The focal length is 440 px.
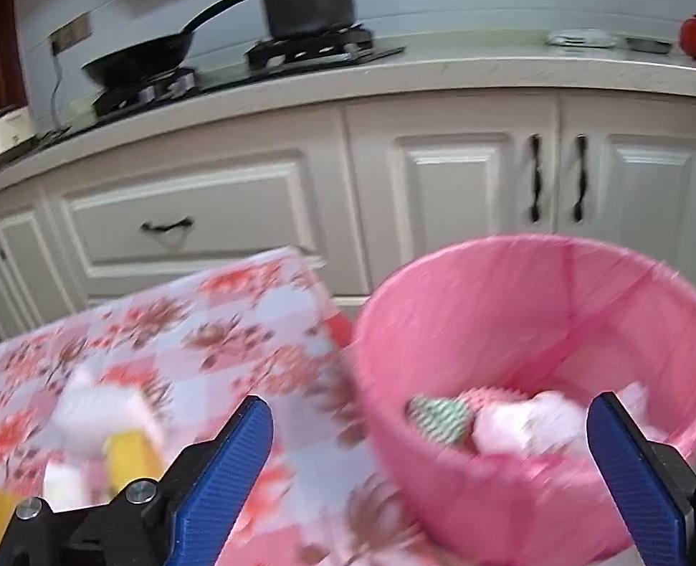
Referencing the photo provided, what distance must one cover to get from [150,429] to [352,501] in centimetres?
16.3

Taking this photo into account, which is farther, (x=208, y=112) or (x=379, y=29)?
(x=379, y=29)

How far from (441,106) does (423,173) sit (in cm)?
10.4

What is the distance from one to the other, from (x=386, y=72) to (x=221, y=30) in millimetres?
871

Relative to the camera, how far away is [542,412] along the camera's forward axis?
0.972 ft

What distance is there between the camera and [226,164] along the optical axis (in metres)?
0.689

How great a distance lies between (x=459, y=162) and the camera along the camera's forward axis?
59.0 cm

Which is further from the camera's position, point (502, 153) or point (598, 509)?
point (502, 153)

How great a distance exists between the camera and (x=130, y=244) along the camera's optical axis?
0.842m

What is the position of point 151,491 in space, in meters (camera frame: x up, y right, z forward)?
(-0.040, -0.041, 0.075)

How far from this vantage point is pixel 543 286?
353 millimetres

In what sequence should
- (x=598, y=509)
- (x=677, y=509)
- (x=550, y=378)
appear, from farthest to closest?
(x=550, y=378) → (x=598, y=509) → (x=677, y=509)

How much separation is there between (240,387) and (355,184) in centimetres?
38.9

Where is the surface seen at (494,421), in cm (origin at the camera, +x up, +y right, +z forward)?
(-10.4, 10.6, 30.6)

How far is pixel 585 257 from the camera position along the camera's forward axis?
321 mm

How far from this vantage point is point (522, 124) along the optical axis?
53.5cm

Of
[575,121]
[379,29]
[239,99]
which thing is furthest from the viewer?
[379,29]

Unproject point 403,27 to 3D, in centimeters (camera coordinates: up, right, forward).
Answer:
(65.8, 11.8, 100.1)

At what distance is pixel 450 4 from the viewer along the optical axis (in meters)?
0.935

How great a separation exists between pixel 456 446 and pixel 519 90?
44.6 cm

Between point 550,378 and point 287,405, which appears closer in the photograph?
point 287,405

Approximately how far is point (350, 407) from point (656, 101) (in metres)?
0.546

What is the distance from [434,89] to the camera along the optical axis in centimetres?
54.0
